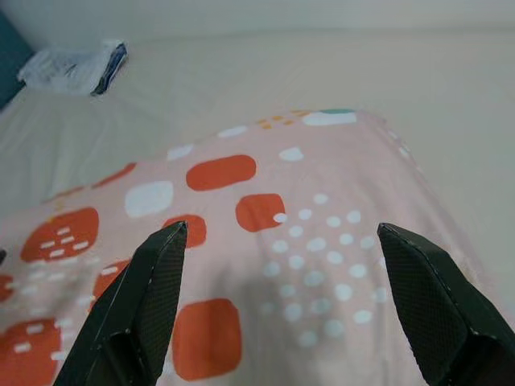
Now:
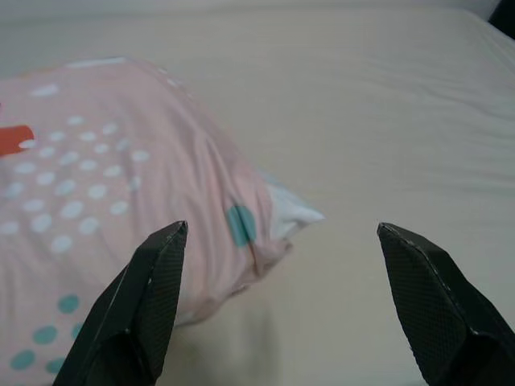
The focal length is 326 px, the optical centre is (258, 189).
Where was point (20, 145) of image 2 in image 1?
[275, 219]
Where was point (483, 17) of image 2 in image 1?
out of view
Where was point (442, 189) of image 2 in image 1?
out of view
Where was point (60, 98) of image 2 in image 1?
[305, 167]
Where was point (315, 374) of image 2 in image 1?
out of view
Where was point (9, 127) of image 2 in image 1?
[264, 194]
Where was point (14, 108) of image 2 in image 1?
[267, 171]
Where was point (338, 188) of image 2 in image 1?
out of view
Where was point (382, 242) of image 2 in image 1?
on the gripper
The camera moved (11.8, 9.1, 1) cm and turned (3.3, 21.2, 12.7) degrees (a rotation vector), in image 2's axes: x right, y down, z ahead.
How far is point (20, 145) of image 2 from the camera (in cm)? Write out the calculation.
Same point in image 1: (275, 219)
Lens distortion: small
Without the rotation = (275, 219) rotated by (-3.3, -21.2, -12.7) degrees = (160, 249)
Parallax in x = 160 - 20 = 140 px
Pixels from centre = 160 - 258 = -98 px
Depth = (focal length * move right - pixels from centre * move ahead) / parallax = (326 * 11.8 - (-98) * 1) / 140 = (3846.8 - (-98)) / 140 = 3944.8 / 140 = 28.2 cm
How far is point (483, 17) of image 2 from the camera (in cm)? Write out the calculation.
Same point in image 1: out of view, so can't triangulate
Depth by eye: about 91.2 cm
